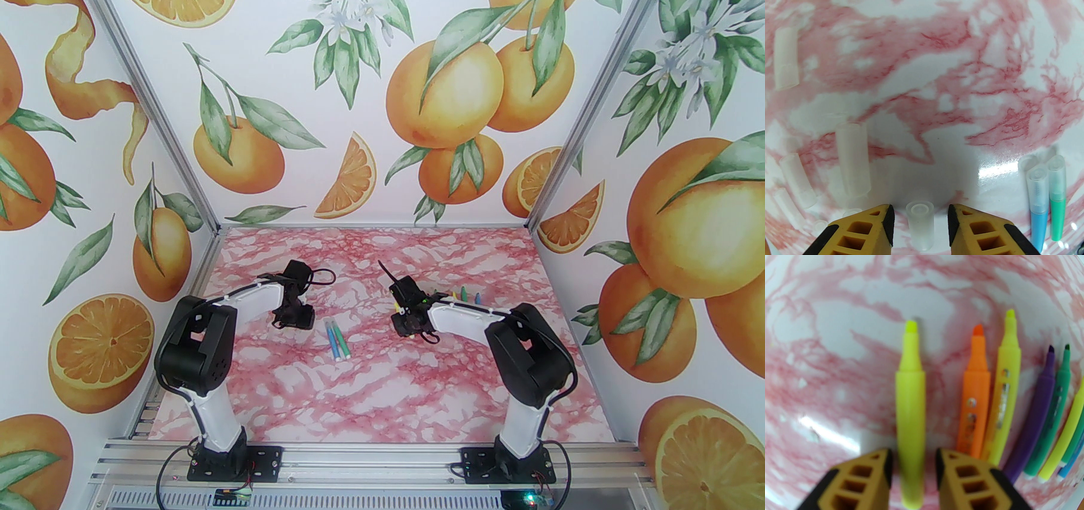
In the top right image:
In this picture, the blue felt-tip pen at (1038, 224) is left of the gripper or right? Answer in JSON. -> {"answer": "right"}
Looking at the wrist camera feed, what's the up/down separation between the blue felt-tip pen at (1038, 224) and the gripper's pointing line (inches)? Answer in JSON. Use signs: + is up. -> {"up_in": -0.9}
